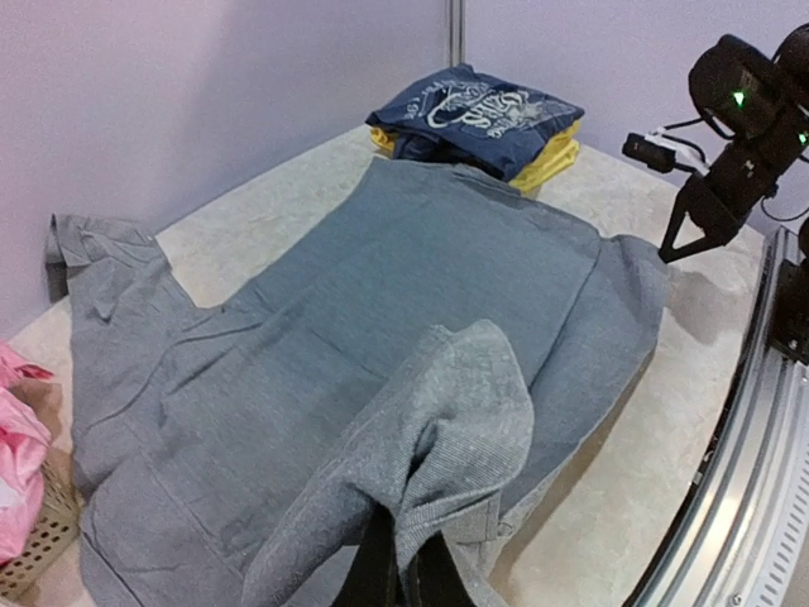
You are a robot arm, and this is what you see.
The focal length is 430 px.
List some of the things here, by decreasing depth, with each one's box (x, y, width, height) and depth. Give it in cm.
- folded yellow shirt: [370, 121, 210, 72]; 62.2 cm
- folded navy blue shirt: [367, 64, 217, 117]; 52.7 cm

